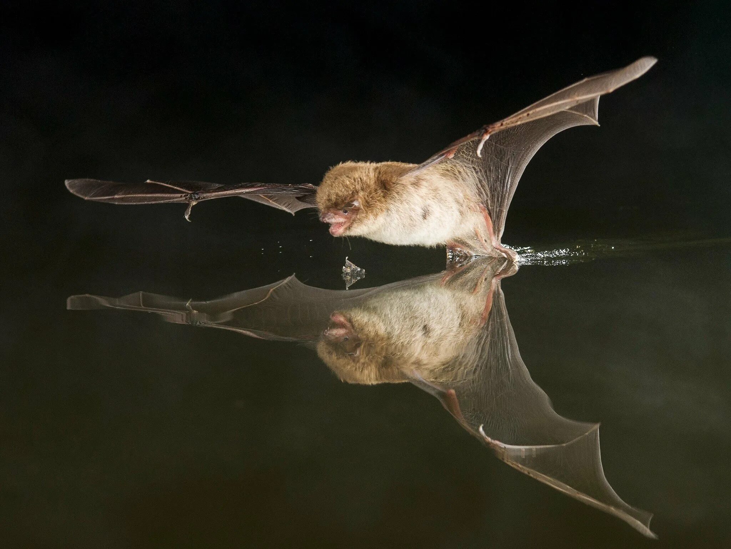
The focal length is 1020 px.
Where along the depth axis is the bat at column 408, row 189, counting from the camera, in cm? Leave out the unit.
35.6

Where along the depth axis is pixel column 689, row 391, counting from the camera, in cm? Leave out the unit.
24.8

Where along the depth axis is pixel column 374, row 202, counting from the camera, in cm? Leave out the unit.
35.4

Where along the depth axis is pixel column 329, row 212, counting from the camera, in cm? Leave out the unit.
35.2

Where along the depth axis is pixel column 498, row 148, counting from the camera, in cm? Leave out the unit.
36.7

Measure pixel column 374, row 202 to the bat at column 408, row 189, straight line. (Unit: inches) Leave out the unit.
0.5

